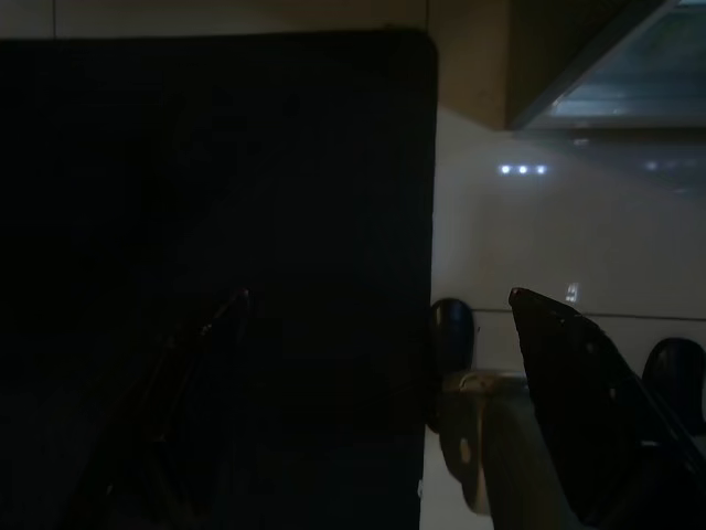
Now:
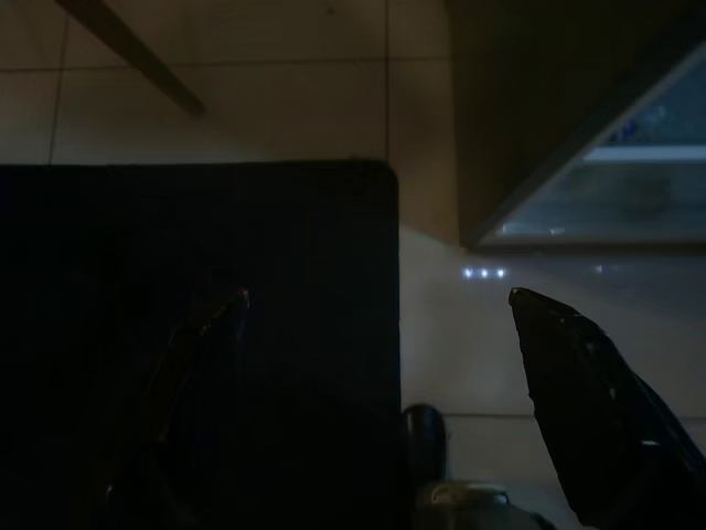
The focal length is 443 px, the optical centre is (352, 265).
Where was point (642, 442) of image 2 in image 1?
on the gripper
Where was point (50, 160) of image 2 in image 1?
[54, 32]
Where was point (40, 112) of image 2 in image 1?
out of view
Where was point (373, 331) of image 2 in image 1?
[404, 222]
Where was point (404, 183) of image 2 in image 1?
[445, 57]
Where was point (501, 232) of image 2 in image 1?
[553, 113]
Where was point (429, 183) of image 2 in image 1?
[474, 57]
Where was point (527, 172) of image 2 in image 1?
[605, 23]
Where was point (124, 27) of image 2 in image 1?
out of view
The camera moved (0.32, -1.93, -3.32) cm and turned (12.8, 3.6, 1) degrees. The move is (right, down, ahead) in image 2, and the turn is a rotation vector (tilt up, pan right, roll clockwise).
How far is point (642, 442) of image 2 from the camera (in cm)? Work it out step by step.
In image 1: it moves with the camera, so can't triangulate
Depth ≈ 6.5 cm
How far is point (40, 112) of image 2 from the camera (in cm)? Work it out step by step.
In image 1: out of view, so can't triangulate
Depth ≈ 80.8 cm
